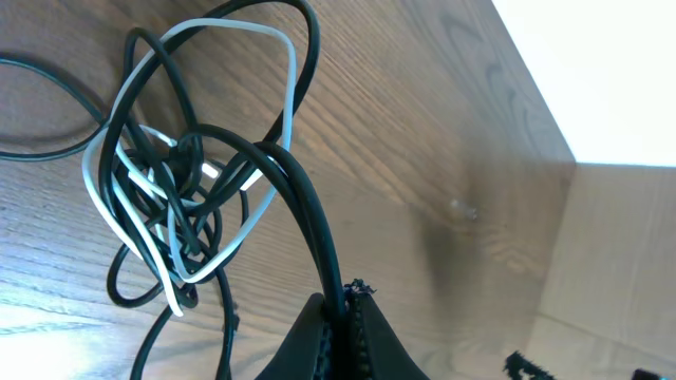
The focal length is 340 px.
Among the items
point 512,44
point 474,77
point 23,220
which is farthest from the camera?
point 512,44

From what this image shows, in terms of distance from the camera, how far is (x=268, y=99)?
0.973 feet

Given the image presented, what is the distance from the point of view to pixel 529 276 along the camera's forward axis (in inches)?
31.14

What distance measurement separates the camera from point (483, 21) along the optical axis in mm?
511

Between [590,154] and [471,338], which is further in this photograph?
[590,154]

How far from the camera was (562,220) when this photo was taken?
2.955ft

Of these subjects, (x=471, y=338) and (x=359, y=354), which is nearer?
(x=359, y=354)

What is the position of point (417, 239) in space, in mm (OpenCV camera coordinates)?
(106, 67, 471)

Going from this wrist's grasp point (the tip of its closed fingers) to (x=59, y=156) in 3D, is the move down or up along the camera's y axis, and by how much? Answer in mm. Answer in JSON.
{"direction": "up", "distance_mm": 54}

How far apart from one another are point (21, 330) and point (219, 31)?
0.238m

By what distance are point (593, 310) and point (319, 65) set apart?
874 mm

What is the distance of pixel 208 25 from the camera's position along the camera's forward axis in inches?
10.05

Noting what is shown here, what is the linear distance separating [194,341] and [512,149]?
60.4cm

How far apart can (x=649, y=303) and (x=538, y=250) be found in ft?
0.790

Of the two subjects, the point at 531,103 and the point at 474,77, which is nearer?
the point at 474,77

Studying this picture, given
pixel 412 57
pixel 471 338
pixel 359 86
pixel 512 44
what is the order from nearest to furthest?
pixel 359 86, pixel 412 57, pixel 512 44, pixel 471 338

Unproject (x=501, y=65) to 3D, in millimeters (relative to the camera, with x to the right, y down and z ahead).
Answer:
(266, -206, 565)

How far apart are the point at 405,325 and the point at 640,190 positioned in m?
0.742

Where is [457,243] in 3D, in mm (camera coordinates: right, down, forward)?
(187, 84, 546)

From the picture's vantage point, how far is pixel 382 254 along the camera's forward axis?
0.427 m

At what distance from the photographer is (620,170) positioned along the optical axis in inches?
33.76

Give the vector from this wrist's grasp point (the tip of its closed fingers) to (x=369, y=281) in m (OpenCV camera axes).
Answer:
(0.036, 0.077, 0.322)

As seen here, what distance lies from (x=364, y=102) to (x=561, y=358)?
82.5 centimetres

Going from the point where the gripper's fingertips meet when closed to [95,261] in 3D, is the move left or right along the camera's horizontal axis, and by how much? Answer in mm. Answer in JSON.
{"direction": "left", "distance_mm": 164}

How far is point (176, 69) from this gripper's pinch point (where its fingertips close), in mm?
209

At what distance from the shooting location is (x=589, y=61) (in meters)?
0.576

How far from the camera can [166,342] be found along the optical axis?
0.267 m
